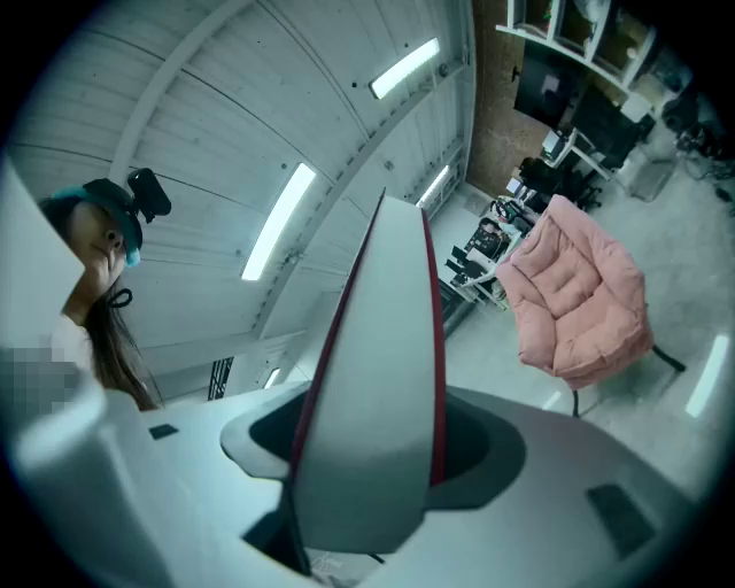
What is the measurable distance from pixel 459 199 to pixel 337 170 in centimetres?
409.4

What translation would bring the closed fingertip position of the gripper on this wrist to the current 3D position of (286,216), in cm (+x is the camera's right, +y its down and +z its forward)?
(-70.8, -75.3, 124.3)

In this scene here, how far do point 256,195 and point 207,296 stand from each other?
122.1cm

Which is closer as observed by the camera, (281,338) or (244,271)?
(244,271)

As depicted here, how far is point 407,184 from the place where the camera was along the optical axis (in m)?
3.084

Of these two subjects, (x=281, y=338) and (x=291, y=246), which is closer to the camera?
(x=291, y=246)

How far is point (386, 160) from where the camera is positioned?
7.305 ft

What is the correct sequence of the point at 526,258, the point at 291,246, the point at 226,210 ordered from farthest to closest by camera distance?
the point at 291,246 → the point at 226,210 → the point at 526,258

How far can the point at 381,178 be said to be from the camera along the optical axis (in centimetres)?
247.0

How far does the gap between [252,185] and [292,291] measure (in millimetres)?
1733

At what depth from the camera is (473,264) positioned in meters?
1.856

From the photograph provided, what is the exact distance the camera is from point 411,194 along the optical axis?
3.450 m

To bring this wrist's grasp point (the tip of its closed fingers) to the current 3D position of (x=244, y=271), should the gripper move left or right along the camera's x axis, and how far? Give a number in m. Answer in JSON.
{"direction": "left", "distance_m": 1.116}

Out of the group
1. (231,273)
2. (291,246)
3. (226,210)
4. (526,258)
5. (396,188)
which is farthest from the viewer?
(396,188)

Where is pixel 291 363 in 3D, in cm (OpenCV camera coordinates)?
(-178.4, 155.8, 365.5)

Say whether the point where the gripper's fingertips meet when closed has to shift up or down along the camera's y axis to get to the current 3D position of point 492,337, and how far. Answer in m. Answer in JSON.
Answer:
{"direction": "down", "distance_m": 0.552}

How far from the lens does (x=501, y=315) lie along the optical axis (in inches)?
93.56

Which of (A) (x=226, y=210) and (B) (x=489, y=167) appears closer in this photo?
(A) (x=226, y=210)

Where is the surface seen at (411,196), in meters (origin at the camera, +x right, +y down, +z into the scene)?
(0.962, -2.198, 3.444)

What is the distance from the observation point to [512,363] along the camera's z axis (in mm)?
1411

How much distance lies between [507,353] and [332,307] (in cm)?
290.4

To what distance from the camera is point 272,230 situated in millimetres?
1335

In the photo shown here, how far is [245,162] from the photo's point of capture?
1030mm

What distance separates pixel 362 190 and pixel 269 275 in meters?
1.818

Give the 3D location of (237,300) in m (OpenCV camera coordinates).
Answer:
(-1.678, 0.052, 1.900)

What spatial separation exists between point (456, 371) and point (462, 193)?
15.536 ft

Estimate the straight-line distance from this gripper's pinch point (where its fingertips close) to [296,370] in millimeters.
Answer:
4177
